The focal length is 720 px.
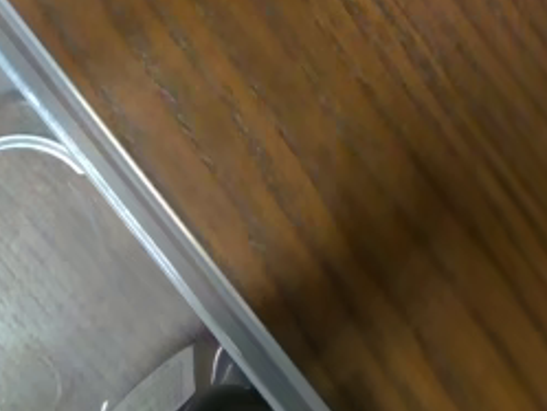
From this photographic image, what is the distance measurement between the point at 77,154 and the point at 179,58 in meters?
0.037

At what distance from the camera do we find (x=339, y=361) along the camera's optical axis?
199mm

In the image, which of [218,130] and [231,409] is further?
[218,130]

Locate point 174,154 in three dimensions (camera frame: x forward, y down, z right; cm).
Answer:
(19.2, -1.3, -2.7)

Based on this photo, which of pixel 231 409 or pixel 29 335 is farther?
pixel 29 335

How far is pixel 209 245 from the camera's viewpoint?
194 mm

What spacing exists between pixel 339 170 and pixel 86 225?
2.75 inches

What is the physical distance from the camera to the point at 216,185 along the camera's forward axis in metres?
0.194

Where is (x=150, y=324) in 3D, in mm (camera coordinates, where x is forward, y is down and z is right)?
(193, 33, -34)

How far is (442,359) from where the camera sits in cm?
20.2

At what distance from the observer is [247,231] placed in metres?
0.195

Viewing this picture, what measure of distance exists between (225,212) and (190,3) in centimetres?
5.6

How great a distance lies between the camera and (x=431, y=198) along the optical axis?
200 millimetres

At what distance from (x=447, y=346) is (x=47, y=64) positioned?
0.133 m

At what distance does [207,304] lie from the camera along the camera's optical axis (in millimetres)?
194

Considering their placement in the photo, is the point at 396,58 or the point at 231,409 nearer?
the point at 231,409

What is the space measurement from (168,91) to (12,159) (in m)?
0.046

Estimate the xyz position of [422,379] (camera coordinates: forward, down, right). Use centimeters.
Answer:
(20.1, 4.9, 4.1)

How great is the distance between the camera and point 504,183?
20.2 cm

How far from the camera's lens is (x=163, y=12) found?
0.191 meters

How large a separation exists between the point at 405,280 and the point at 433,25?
0.068m
